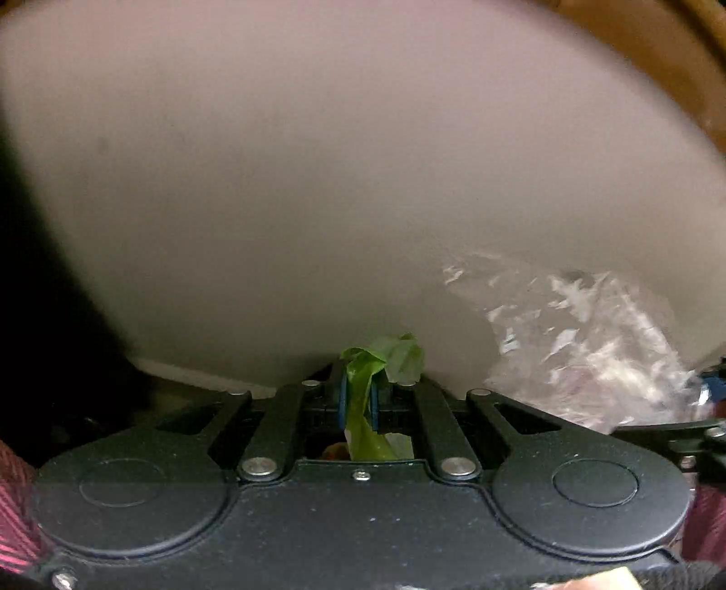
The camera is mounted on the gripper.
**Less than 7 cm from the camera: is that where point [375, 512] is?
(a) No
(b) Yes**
b

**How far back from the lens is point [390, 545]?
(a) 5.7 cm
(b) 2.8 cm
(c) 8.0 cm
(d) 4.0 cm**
d

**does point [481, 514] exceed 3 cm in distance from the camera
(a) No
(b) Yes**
b

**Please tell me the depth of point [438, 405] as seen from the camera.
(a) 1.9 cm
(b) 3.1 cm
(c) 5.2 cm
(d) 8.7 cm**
d

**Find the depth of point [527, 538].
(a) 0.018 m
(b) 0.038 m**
b

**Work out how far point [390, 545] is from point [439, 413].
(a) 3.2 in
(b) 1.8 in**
b

